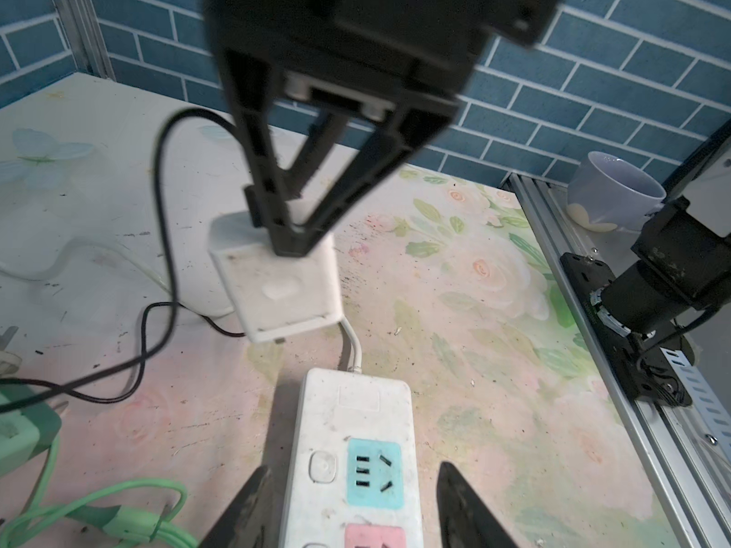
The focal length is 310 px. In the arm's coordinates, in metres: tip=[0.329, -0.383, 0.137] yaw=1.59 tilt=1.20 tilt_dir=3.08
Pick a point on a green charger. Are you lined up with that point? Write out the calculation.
Green charger: at (21, 434)
Where the gripper would land if it went straight down: (313, 526)
Offset right in the image ≈ -0.156 m
Offset up in the image ≈ 0.035 m
Image right, in the arm's axes = (cos(yaw), sin(yaw)) = (cos(1.59), sin(1.59)) = (-0.019, 1.000)
Image up, in the arm's axes = (-sin(yaw), cos(yaw)) = (-1.000, -0.019)
Move = offset right × image right + offset up × image up = -0.156 × (-0.019, 1.000) + 0.035 × (-1.000, -0.019) = (-0.032, -0.157) m
Target = tip + move = (0.329, -0.383) + (-0.032, -0.157) = (0.297, -0.540) m
Distance to move = √((-0.032)² + (-0.157)²) = 0.160 m
Lined up (within 0.02 m)? 0.160 ≥ 0.02, so no
